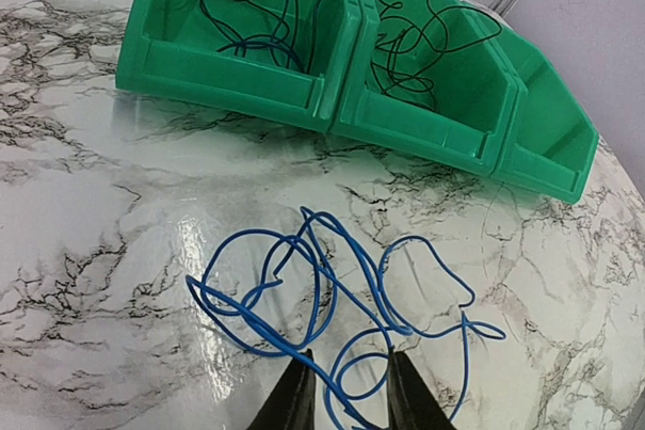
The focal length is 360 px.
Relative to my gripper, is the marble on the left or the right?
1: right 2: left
2
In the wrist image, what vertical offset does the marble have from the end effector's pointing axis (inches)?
up 0.8 inches
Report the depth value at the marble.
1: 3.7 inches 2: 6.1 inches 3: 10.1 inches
2
